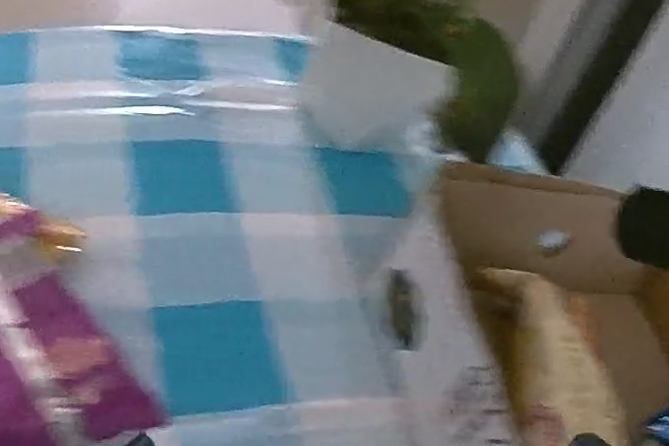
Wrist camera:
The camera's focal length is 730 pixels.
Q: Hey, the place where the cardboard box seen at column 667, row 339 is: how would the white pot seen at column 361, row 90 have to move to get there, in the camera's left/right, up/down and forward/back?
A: 18.9 centimeters to the right, 14.5 centimeters down and 1.4 centimeters forward
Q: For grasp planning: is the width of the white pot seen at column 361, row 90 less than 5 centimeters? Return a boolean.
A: False
